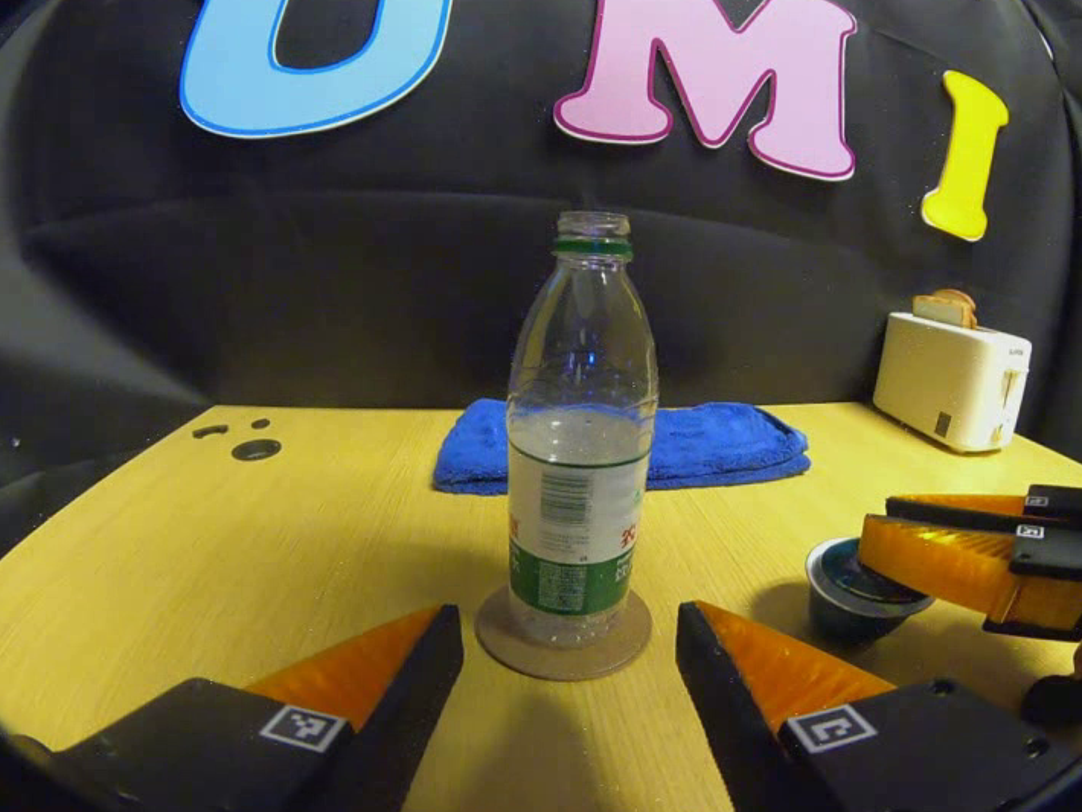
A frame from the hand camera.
<question>What width must the gripper clear to close on the bottle? Measure in mm. No need to be exact. Don't use digits.</question>
<answer>fifty-eight millimetres</answer>
<question>Checking: how far is the round coaster located at [547, 663] from my camera right now? Measure in mm. No need to be exact. Don't use digits.</question>
<answer>two hundred seven millimetres</answer>
<question>As seen in the photo, which lies farther from the camera: the bottle or the blue towel?</question>
<answer>the blue towel</answer>
